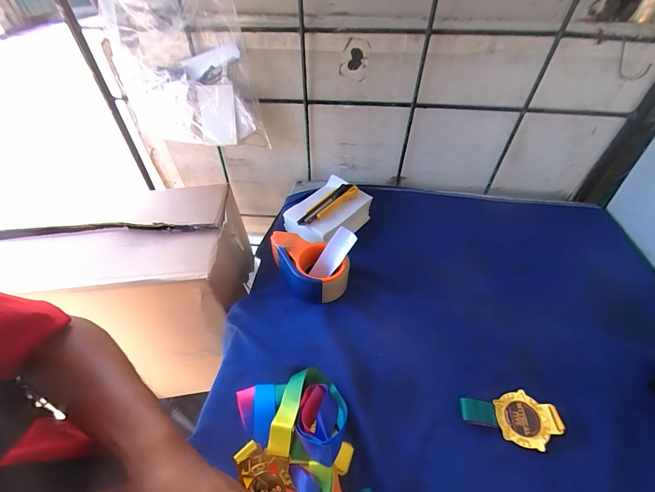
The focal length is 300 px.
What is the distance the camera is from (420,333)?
0.445 metres

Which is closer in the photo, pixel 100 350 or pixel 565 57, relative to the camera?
pixel 100 350

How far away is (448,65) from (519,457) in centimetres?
60.1

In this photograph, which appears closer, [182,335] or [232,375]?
[232,375]

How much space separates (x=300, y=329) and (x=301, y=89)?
0.463 m

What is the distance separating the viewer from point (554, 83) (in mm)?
530

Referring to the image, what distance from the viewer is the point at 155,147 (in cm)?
72.3

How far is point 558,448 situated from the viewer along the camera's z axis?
34.1 cm

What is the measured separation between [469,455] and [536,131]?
58.6 cm

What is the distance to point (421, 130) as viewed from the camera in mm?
612

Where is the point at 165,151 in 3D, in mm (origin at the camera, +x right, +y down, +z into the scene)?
(-387, -226, 724)

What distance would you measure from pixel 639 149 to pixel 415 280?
1.651ft

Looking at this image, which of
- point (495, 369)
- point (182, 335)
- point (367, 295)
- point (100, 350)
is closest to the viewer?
point (100, 350)

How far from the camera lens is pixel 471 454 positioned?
34.5cm

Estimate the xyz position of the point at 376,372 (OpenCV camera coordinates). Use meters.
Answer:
(0.067, 0.173, 0.414)

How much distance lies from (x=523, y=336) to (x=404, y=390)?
0.199 m

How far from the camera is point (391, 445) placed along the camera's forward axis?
1.179 feet

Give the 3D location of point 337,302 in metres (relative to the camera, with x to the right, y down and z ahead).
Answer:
(0.017, 0.093, 0.495)

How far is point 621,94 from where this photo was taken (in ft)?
1.750

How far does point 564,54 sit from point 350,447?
67.4cm

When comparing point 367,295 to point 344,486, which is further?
point 367,295

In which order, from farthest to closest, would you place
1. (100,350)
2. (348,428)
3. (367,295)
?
(367,295) > (348,428) > (100,350)

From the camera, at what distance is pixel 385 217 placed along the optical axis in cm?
62.6
